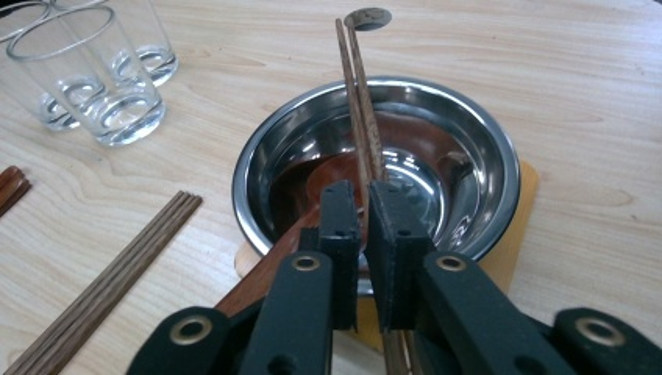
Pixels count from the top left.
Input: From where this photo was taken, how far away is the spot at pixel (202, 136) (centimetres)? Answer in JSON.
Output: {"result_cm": 27.4}
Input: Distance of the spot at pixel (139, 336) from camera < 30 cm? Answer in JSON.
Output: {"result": true}
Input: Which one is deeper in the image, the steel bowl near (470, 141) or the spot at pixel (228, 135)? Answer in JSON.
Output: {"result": "spot at pixel (228, 135)"}
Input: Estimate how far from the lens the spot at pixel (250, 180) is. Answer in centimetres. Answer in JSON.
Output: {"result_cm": 17.3}
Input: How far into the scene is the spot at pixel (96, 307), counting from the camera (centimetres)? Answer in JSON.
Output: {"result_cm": 19.0}
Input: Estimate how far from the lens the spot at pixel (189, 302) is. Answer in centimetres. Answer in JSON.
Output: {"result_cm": 18.8}
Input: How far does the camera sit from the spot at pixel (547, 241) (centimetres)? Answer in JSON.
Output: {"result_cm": 18.0}
